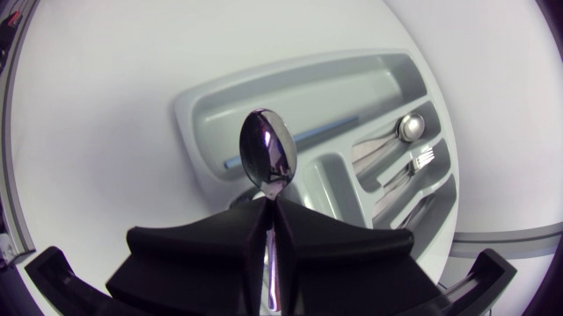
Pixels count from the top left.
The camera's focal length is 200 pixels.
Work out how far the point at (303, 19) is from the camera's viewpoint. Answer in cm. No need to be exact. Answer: 26 centimetres
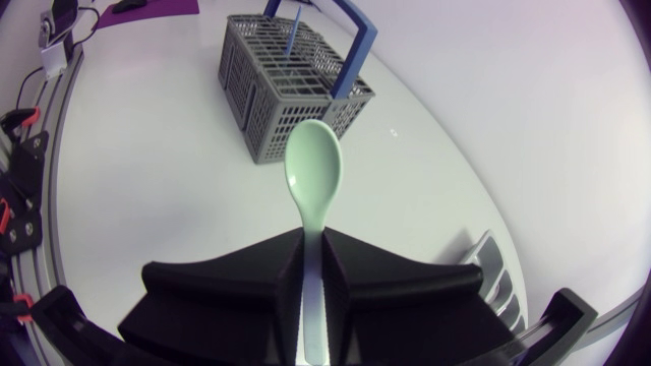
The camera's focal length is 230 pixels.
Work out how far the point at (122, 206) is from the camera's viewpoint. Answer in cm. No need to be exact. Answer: 20 centimetres
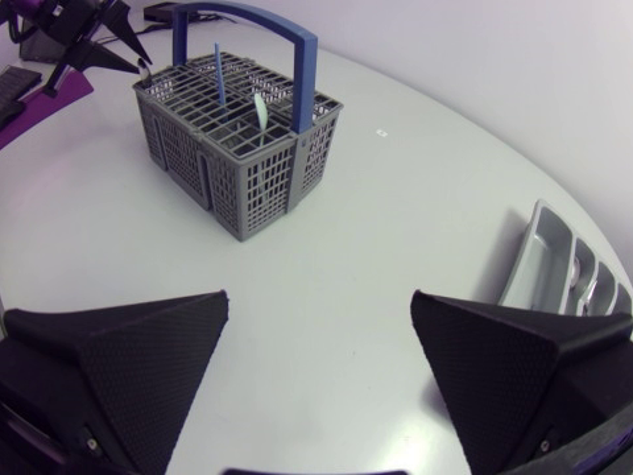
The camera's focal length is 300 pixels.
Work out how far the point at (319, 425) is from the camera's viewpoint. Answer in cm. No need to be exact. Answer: 23 centimetres
